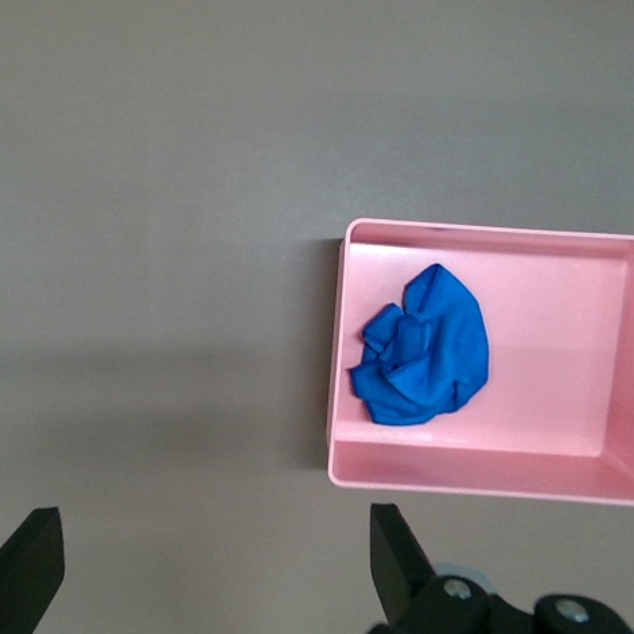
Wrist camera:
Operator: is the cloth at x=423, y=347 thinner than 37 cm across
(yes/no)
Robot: Yes.
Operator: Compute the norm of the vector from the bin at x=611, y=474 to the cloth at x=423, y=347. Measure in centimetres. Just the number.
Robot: 23.6
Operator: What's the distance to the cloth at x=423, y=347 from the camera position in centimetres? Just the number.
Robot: 52.6
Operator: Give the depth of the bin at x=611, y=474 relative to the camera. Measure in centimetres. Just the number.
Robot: 53.0
